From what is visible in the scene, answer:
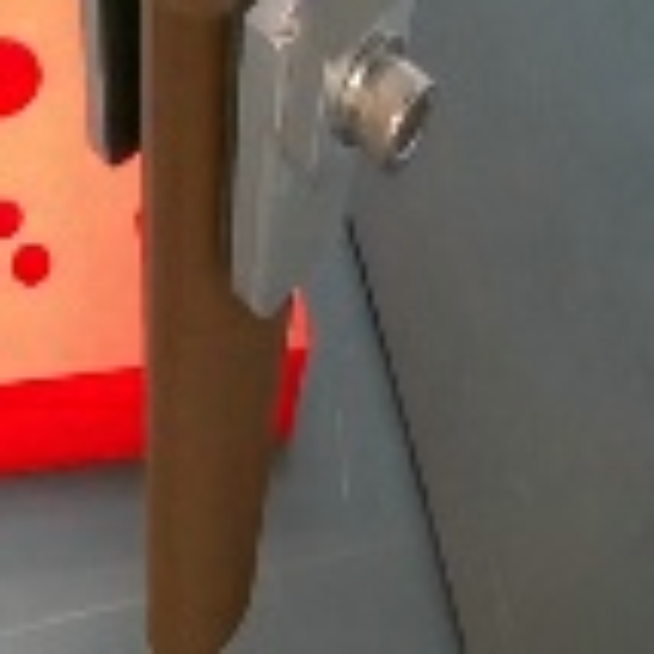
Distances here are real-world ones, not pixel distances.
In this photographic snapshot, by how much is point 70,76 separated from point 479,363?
181mm

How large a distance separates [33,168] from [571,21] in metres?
0.207

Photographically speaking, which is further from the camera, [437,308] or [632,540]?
[437,308]

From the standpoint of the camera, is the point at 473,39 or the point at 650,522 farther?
the point at 473,39

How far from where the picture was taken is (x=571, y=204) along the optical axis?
1.189 feet

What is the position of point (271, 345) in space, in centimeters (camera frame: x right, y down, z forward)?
(-1.0, 0.3, 16.8)

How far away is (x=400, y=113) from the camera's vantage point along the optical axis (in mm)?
115

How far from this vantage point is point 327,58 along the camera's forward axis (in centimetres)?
11.6

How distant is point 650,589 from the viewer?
12.41 inches

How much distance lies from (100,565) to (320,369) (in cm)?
11.0

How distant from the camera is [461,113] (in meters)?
0.403

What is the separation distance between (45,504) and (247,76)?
0.852 feet

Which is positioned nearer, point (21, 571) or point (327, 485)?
point (21, 571)

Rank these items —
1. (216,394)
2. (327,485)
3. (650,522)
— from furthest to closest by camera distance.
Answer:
(327,485) → (650,522) → (216,394)

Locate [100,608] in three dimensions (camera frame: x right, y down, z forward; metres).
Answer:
(-0.082, 0.077, 0.338)

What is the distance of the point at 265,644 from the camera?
1.128 ft

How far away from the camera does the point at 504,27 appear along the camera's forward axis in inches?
15.66

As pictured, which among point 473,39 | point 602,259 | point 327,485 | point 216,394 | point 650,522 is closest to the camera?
point 216,394

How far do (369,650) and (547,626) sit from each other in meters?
0.062

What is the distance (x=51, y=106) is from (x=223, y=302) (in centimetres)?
24.2

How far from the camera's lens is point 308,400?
0.391 m

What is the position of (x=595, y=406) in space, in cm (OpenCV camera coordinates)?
(8.9, 2.0, 33.9)

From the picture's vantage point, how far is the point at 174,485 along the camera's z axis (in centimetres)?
18.7
